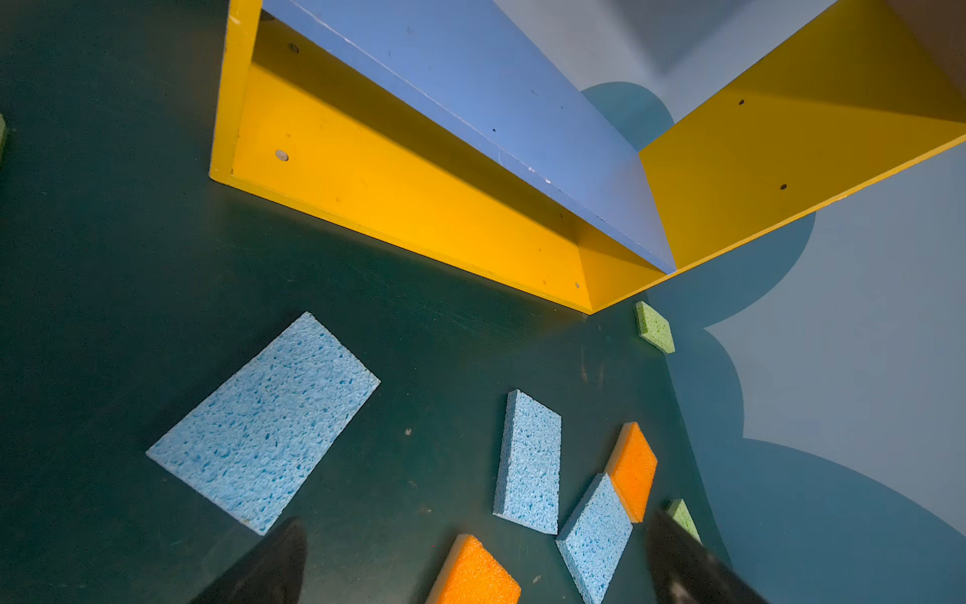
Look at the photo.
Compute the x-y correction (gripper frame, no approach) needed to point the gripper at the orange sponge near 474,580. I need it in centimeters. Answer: It's 0.1 cm right and 19.2 cm down.
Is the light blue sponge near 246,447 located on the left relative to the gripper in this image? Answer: Yep
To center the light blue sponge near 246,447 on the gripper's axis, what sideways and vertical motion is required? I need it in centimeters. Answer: Move 13.7 cm left and 6.2 cm down.
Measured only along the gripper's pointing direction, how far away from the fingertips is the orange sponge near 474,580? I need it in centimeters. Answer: The orange sponge near 474,580: 9.4 cm.
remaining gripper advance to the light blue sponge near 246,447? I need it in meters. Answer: 0.094 m forward.
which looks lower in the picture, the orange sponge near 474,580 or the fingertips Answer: The orange sponge near 474,580 is lower in the picture.
